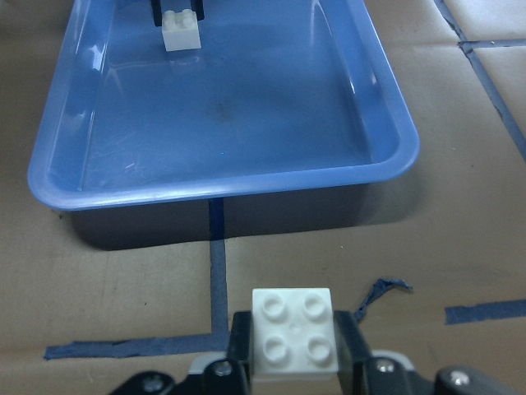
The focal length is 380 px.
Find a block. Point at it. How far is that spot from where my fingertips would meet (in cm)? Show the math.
Where the fingertips would meet: at (293, 338), depth ≈ 16.0 cm
Block: at (292, 335), depth ≈ 14.2 cm
Forward = object depth − fingertip depth = 14.2 − 16.0 = -1.8 cm
Right of the fingertips ≈ -0.1 cm
Down from the fingertips ≈ -0.8 cm
Straight-line distance = √(forward² + right² + down²) = √((-1.8)² + (-0.1)² + (-0.8)²) = 2.0 cm
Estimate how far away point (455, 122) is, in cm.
30.8
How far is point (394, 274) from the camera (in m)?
0.240
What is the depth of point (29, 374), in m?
0.212
